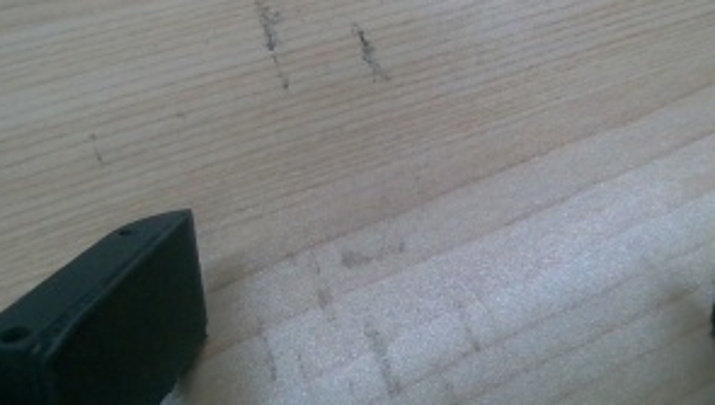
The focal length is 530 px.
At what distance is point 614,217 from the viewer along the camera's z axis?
0.335 ft

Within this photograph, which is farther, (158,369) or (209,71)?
(209,71)

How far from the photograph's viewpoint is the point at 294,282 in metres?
0.102

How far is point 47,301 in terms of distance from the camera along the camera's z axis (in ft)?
0.205

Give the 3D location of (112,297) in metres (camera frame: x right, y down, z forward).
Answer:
(-0.029, 0.011, 0.066)

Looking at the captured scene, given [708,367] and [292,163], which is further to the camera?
[292,163]

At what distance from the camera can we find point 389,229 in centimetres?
10.5

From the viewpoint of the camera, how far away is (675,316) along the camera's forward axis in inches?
3.64

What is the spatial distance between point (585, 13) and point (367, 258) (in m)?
0.083

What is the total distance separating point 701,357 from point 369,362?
60mm

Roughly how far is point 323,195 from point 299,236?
1.0 centimetres

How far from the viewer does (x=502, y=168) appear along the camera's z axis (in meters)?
0.109

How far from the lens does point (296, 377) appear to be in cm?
9.4

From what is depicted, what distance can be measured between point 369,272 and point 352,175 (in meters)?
0.022

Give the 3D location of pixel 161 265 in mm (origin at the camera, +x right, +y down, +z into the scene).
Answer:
(-27, 9, 75)

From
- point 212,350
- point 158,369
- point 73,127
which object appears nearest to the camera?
point 158,369

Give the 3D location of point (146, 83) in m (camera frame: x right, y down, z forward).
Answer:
(-0.049, -0.028, 0.126)

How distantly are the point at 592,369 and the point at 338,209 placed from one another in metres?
0.056

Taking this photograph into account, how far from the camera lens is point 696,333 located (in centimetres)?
9.1

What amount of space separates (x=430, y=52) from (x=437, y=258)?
5.2cm

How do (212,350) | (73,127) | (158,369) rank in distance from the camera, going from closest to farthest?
1. (158,369)
2. (212,350)
3. (73,127)

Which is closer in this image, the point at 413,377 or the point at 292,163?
the point at 413,377

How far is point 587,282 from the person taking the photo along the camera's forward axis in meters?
0.097
